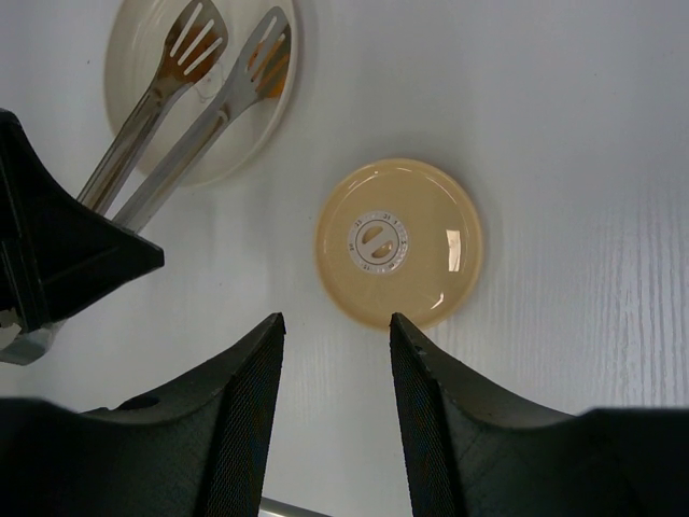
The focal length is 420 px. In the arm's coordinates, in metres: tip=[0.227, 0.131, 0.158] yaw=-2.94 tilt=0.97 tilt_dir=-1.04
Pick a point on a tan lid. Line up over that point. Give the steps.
Tan lid: pixel (401, 239)
Where the gripper would land: (425, 297)
Offset right in the picture ≈ -0.016 m
Offset up in the picture ≈ 0.037 m
Picture right, in the arm's axes = (cos(yaw), sin(yaw)) = (cos(-2.94), sin(-2.94)) = (-0.980, -0.200)
Picture up, in the arm's axes = (-sin(yaw), cos(yaw)) = (0.200, -0.980)
Move = offset right × picture right + offset up × picture up = -0.016 × (-0.980, -0.200) + 0.037 × (0.200, -0.980) = (0.023, -0.033) m
Goal = tip + move = (0.227, 0.131) + (0.023, -0.033) = (0.250, 0.098) m
Length of the move = √(0.023² + (-0.033)²) = 0.040 m
Lined up before the move (within 0.02 m)? 0.040 ≥ 0.02, so no
